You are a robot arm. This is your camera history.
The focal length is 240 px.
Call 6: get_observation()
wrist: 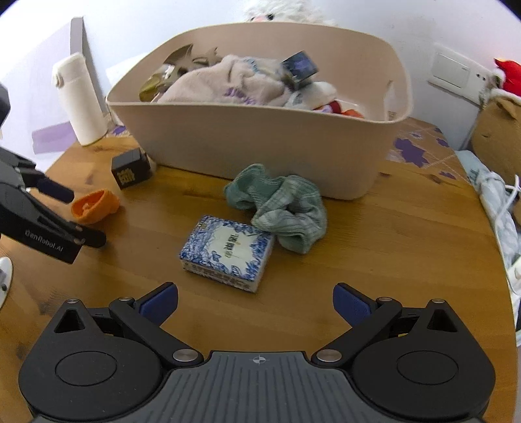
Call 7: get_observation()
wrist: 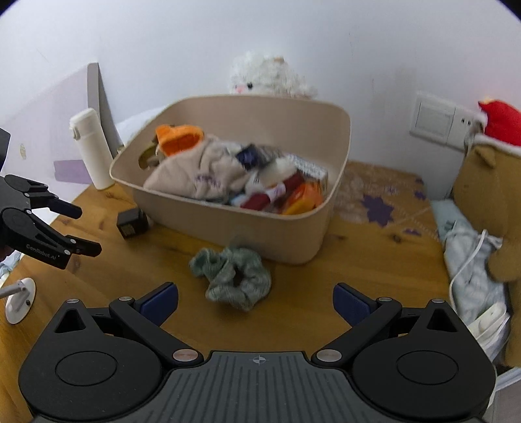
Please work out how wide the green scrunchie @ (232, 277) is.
About 6.6cm.
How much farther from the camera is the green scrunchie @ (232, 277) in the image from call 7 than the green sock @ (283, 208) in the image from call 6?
5.8cm.
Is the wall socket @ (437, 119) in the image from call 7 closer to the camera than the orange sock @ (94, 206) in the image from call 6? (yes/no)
No.
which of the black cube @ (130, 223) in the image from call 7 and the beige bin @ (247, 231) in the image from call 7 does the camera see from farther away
The black cube.
